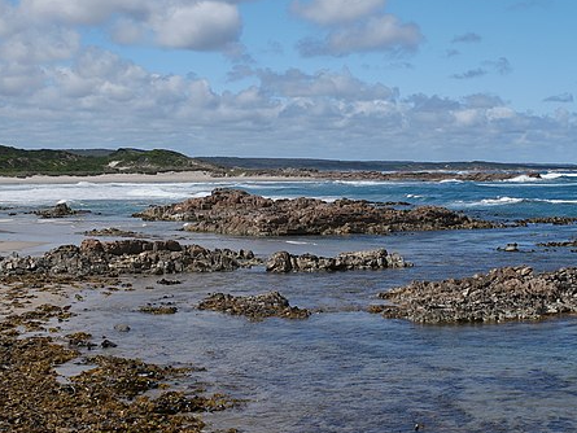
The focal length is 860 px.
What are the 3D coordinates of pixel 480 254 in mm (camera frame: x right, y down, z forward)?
(9965, 2001, 43746)

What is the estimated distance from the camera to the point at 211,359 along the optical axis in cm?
2139

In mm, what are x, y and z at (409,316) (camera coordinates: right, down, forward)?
(3812, 3158, 26702)

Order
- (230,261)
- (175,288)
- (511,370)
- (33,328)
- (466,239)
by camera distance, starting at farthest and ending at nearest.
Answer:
(466,239)
(230,261)
(175,288)
(33,328)
(511,370)

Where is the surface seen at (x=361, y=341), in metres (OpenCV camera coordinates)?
(2.03, 3.44, 23.52)

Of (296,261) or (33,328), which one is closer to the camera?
(33,328)

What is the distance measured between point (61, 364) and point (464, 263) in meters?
24.0

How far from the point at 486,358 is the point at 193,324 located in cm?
906

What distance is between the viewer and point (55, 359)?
815 inches

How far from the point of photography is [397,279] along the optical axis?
117ft

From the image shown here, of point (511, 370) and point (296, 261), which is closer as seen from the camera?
point (511, 370)

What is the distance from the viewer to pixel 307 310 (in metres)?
28.0

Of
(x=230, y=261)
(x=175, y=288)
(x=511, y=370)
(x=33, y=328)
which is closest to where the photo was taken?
(x=511, y=370)

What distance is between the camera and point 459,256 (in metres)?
43.3

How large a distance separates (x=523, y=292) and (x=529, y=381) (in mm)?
10278

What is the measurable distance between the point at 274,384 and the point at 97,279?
60.0 ft

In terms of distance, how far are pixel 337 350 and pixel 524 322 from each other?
704cm

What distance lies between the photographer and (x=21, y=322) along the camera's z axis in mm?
25538

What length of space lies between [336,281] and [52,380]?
1783 centimetres

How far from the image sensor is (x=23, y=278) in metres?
35.3

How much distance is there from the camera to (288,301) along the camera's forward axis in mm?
29952

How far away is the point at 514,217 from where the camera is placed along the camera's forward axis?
2713 inches
